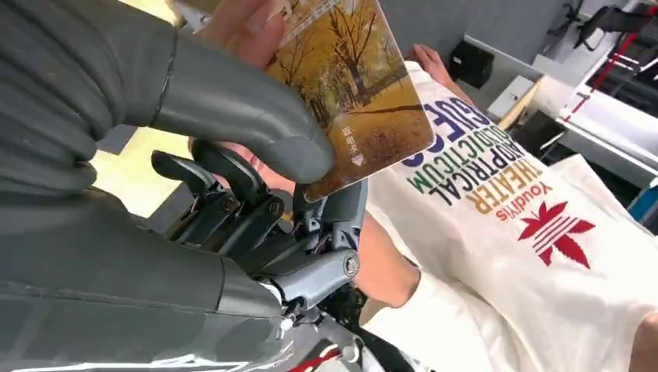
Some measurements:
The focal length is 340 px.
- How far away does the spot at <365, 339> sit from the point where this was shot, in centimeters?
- 178.4 centimeters
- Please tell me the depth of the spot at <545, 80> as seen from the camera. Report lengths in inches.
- 99.8 inches
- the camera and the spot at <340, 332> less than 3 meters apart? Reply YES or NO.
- YES
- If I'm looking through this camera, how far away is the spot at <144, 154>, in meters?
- 0.533 meters
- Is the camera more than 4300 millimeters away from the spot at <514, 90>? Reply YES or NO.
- NO
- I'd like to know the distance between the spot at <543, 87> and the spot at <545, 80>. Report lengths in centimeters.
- 5.8 centimeters
